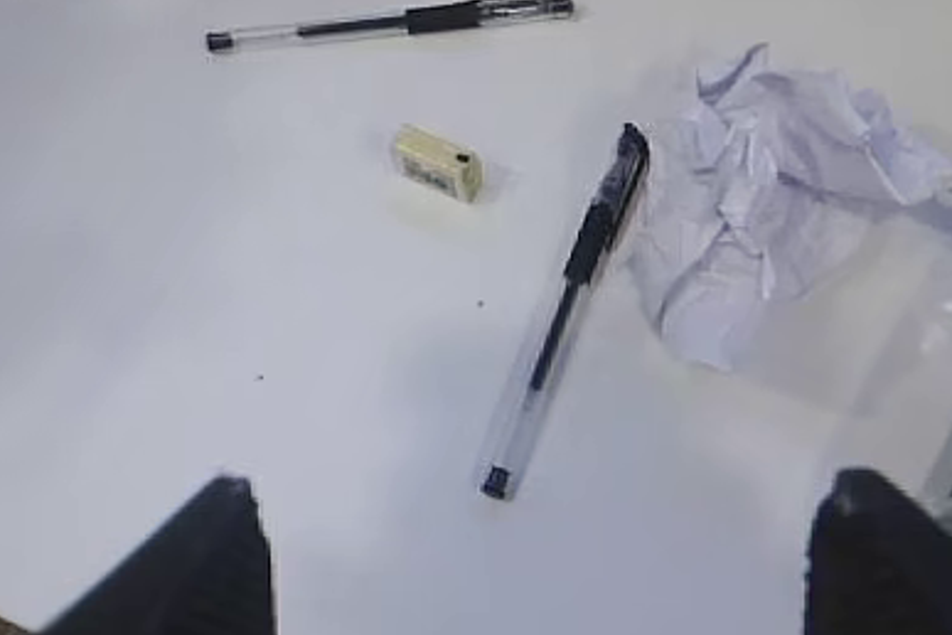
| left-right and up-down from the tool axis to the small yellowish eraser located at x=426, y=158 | left 3.3 cm, then down 7.8 cm |
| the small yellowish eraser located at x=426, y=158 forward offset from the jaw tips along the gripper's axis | 31.9 cm |
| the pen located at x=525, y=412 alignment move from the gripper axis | right 0.2 cm, then down 14.8 cm |
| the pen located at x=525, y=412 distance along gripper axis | 25.5 cm |
